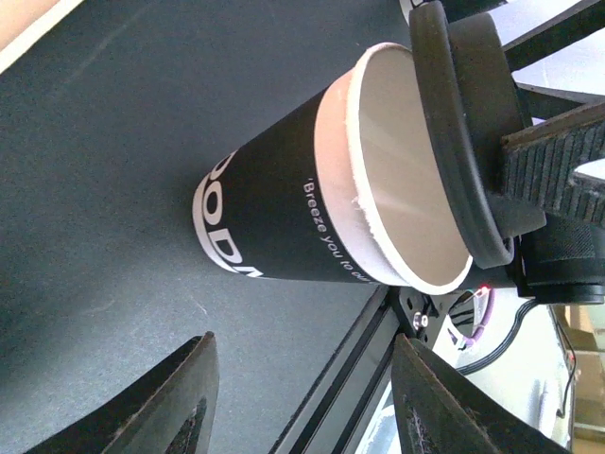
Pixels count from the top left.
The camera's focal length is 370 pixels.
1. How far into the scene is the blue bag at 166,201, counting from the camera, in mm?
I can't tell, because I don't see any blue bag.
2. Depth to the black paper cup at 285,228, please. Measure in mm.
126 millimetres.
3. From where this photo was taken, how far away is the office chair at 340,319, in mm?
No office chair in view, so I can't say.
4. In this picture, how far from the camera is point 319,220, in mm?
113 millimetres.
